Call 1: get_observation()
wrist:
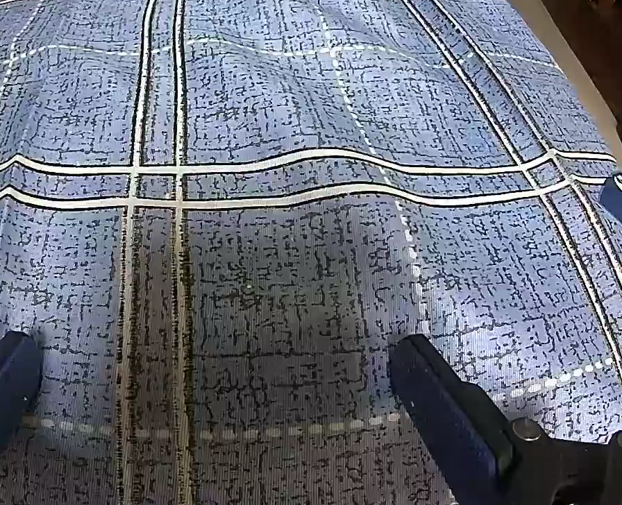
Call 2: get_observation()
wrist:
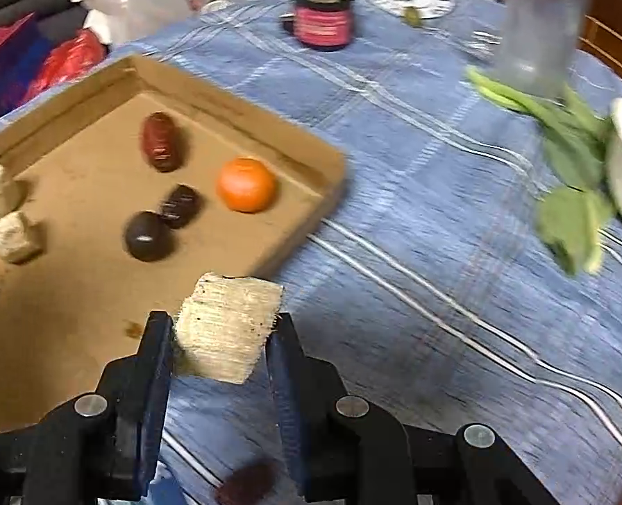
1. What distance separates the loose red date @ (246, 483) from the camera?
I'd say 0.160 m.
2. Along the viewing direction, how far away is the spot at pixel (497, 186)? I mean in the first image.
About 0.154 m from the camera.
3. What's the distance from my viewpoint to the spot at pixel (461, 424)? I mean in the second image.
Approximately 0.190 m.
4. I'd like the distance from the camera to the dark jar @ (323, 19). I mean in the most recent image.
The depth is 0.339 m.
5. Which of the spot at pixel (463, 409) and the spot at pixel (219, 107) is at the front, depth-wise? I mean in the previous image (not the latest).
The spot at pixel (463, 409) is the nearer one.
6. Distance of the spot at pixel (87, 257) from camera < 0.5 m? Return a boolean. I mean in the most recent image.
true
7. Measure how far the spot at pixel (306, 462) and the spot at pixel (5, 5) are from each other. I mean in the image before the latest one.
Looks like 0.274 m.
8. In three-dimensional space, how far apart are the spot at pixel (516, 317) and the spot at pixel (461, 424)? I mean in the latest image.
0.073 m
